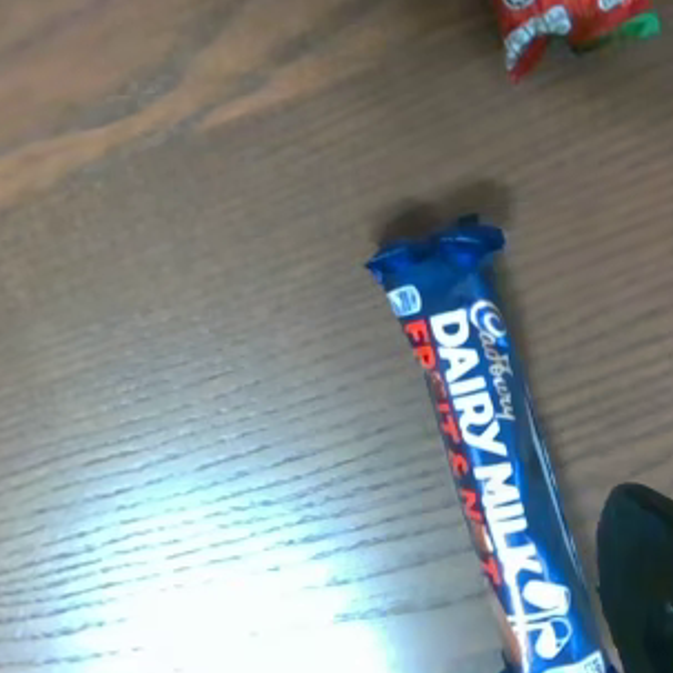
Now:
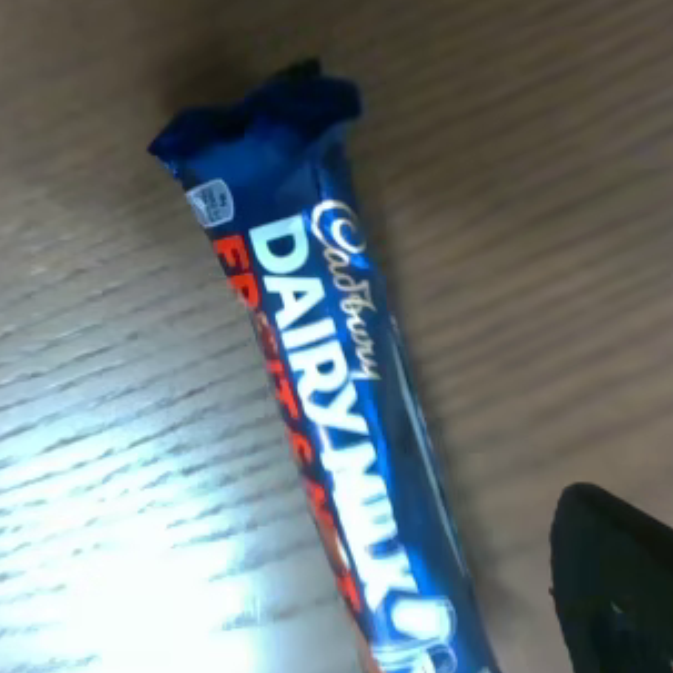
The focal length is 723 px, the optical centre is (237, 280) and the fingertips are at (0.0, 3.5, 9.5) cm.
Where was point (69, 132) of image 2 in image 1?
[310, 250]
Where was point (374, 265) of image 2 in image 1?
[512, 345]
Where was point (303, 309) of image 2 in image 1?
[464, 370]
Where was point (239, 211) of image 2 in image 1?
[424, 305]
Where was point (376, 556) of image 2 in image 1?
[512, 545]
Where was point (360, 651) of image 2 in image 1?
[500, 621]
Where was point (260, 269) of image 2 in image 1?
[436, 343]
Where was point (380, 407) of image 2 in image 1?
[516, 438]
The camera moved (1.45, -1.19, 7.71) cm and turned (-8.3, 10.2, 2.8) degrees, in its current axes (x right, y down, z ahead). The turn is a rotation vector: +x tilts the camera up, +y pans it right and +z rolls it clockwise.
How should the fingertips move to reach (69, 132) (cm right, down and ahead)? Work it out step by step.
In image 1: (310, 250)
Lens distortion: small
With the camera's turn undone = (310, 250) rotated by (8.3, -10.2, -2.8) degrees = (177, 143)
Disparity in x = 177 - 69 = 108 px
Pixels from centre = 177 - 237 = -60 px
Depth = (focal length * move right - pixels from centre * move ahead) / disparity = (723 * 1.45 - (-60) * 7.71) / 108 = (1048.35 - (-462.6)) / 108 = 1510.95 / 108 = 14.0 cm
Right of the camera = (x - centre x) * depth / focal length = (69 - 237) * 14.0 / 723 = -3.3 cm
Down from the camera = (y - centre y) * depth / focal length = (132 - 280) * 14.0 / 723 = -2.9 cm
Offset = (right, down, depth) - fingertips = (-3.3, -2.9, 14.0) - (0.0, 3.5, 9.5) = (-3.3, -6.4, 4.5) cm
Between the fingers? no
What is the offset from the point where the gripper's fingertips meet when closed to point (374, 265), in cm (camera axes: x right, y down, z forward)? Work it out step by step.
In image 1: (512, 345)
Lens distortion: small
With the camera's turn undone = (512, 345) rotated by (8.3, -10.2, -2.8) degrees = (372, 229)
Disparity in y = 229 - 265 = -36 px
Pixels from centre = 229 - 280 = -51 px
Depth = (focal length * move down - pixels from centre * move ahead) / disparity = (723 * (-1.19) - (-51) * 7.71) / (-36) = (-860.37 - (-393.21)) / (-36) = -467.16 / (-36) = 13.0 cm
Right of the camera = (x - centre x) * depth / focal length = (374 - 237) * 13.0 / 723 = 2.5 cm
Down from the camera = (y - centre y) * depth / focal length = (265 - 280) * 13.0 / 723 = -0.3 cm
Offset = (right, down, depth) - fingertips = (2.5, -0.3, 13.0) - (0.0, 3.5, 9.5) = (2.5, -3.8, 3.5) cm
Between the fingers? no
